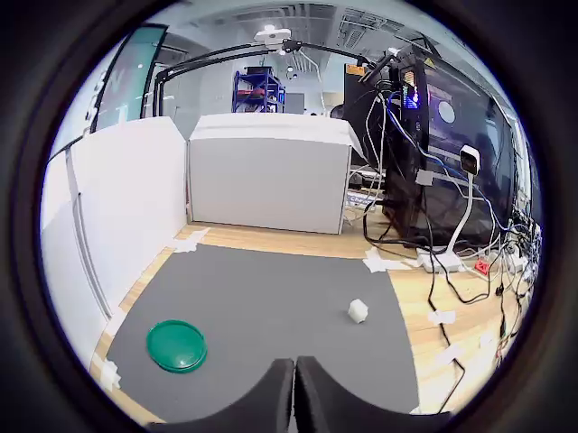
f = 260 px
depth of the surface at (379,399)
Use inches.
Approx. 7.1 in.
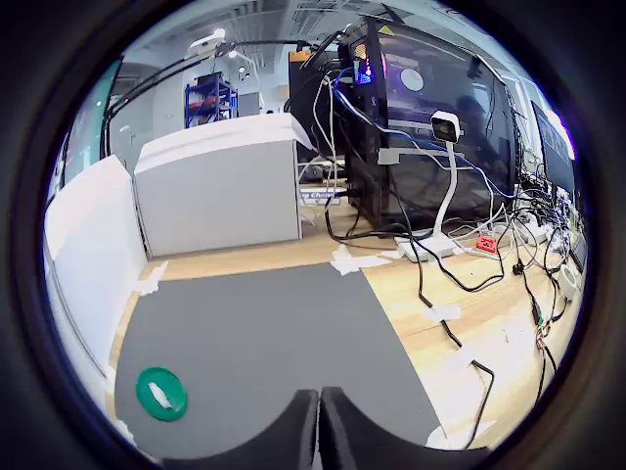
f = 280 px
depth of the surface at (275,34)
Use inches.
Approx. 141.2 in.
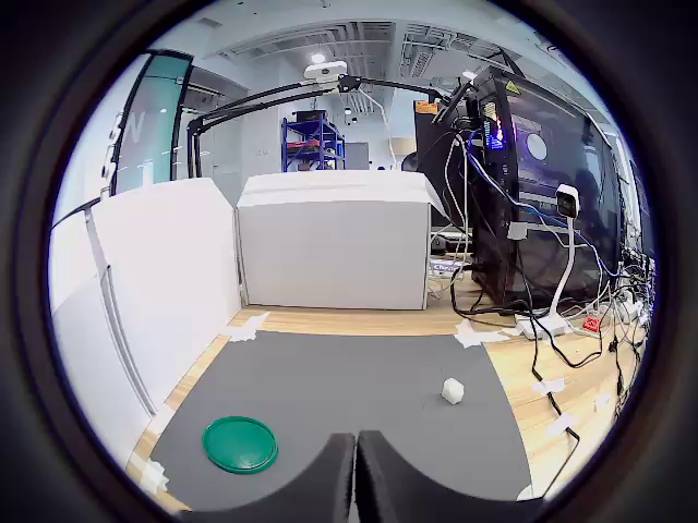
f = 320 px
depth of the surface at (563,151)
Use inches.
Approx. 15.3 in.
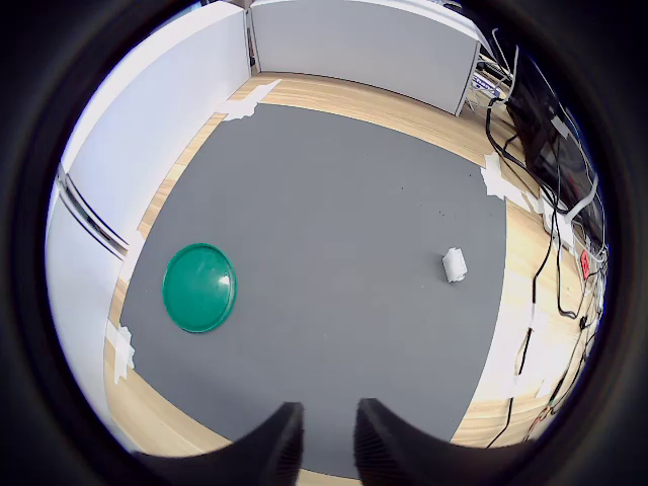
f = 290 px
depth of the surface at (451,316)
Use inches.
Approx. 9.3 in.
